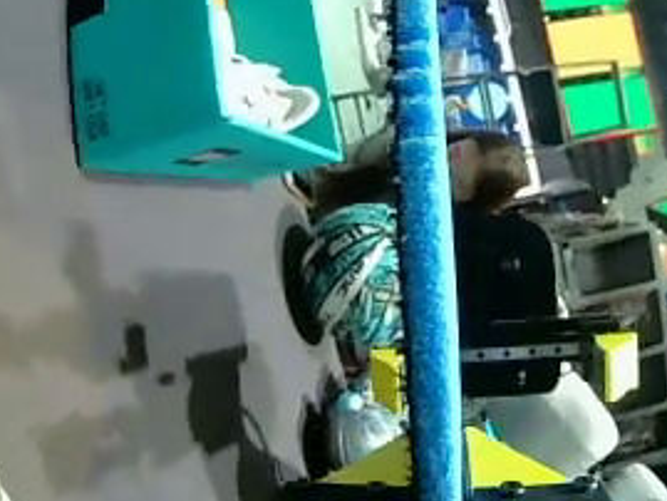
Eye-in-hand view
Operator: Compare the point at (x=35, y=328) with the point at (x=291, y=437): which one is closer to the camera?
(A) the point at (x=291, y=437)
(B) the point at (x=35, y=328)
Robot: (B)
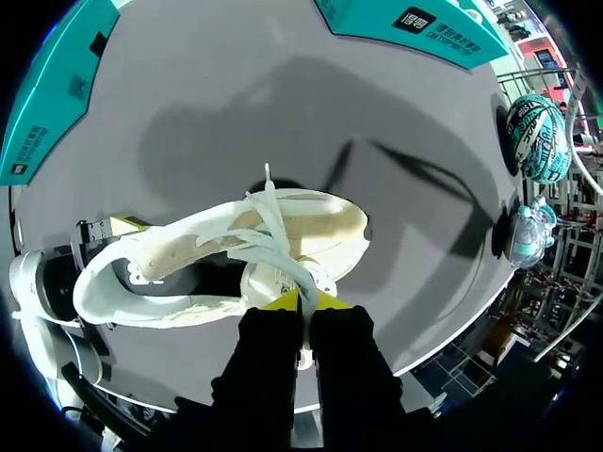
Operator: Compare the point at (x=434, y=98) with the point at (x=204, y=73): which one is closer to the camera?
(A) the point at (x=434, y=98)
(B) the point at (x=204, y=73)
Robot: (B)
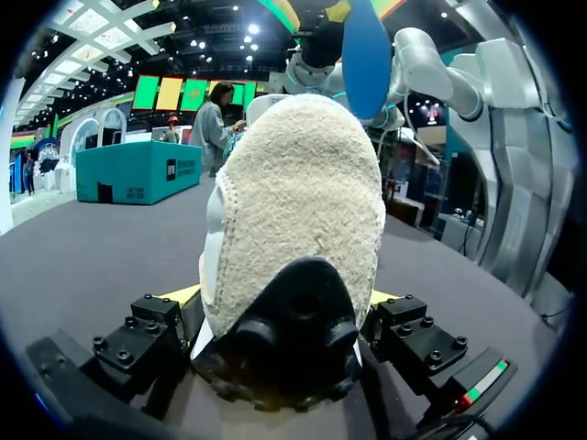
Operator: Compare the point at (x=298, y=196) with the point at (x=266, y=83): which one is closer to the camera?
(A) the point at (x=298, y=196)
(B) the point at (x=266, y=83)
Robot: (A)
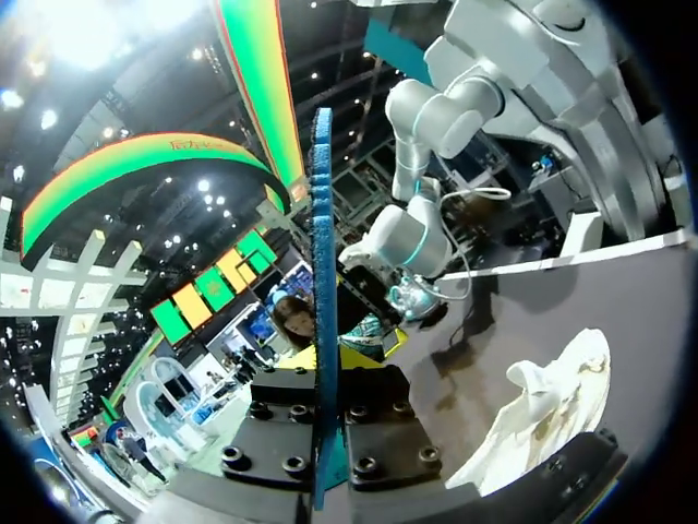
Operator: Compare the point at (x=464, y=99) with the point at (x=164, y=338): which one is closer to the camera?
(A) the point at (x=464, y=99)
(B) the point at (x=164, y=338)
Robot: (A)
